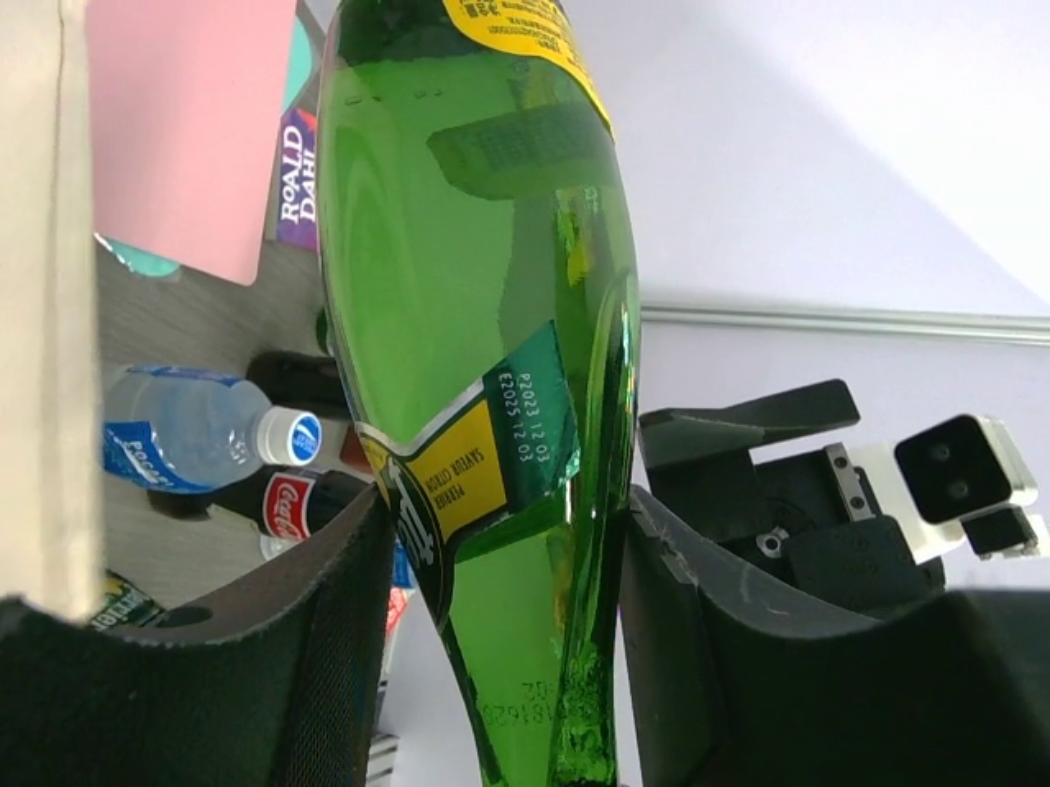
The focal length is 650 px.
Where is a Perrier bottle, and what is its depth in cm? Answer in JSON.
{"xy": [479, 250], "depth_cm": 10.9}
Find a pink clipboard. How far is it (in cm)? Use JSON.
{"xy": [187, 72], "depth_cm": 49.1}
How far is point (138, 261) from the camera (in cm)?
47.0
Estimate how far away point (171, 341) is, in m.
0.508
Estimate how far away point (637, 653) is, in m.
0.099
